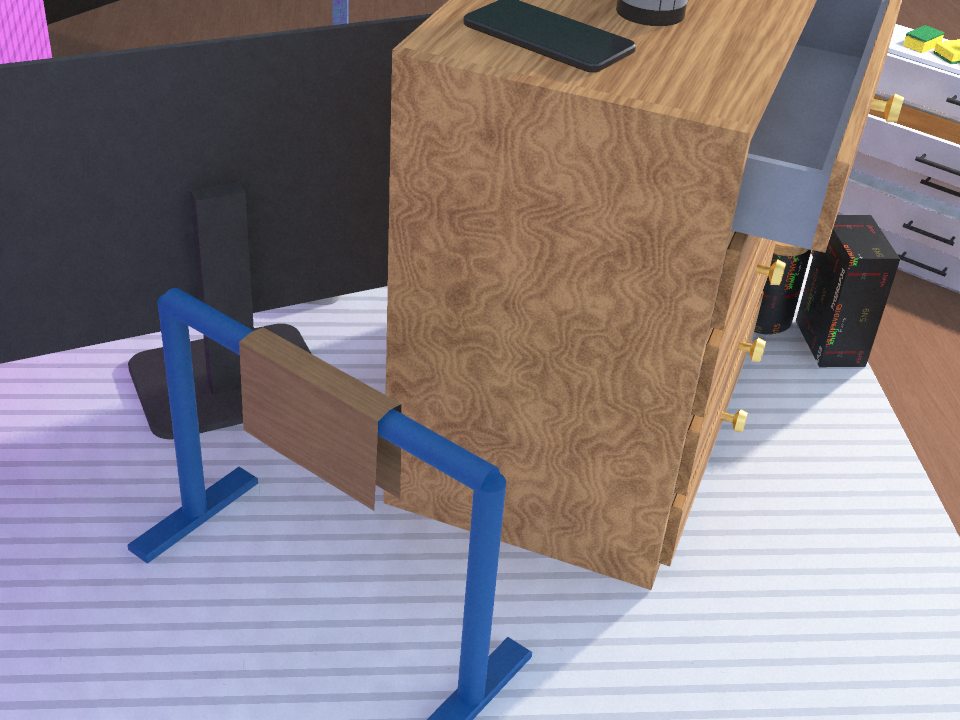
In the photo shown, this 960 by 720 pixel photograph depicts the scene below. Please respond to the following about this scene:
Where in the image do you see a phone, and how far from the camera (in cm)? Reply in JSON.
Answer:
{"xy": [550, 34], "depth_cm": 108.9}

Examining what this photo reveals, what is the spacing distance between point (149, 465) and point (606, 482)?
52.9 cm

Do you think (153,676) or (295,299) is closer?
(153,676)

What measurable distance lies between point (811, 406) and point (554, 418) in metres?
0.490

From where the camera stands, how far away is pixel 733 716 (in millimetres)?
1183

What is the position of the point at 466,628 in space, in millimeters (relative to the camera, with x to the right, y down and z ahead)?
(-12, 239, 1099)

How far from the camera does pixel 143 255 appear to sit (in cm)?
137.5

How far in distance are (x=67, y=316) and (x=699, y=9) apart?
75.5 cm

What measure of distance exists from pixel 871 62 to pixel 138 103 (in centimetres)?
72.4

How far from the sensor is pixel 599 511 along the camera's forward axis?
126.7 centimetres

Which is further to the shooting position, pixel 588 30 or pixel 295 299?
pixel 295 299

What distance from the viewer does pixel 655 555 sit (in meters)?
1.273

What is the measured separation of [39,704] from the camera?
1.146 meters

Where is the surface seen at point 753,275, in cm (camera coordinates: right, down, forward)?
(28.9, -8.9, 130.5)

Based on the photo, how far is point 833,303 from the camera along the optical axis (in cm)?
158.1

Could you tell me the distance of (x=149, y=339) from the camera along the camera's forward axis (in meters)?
1.591

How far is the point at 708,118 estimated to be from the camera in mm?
995

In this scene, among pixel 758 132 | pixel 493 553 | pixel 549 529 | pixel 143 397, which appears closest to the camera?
pixel 493 553
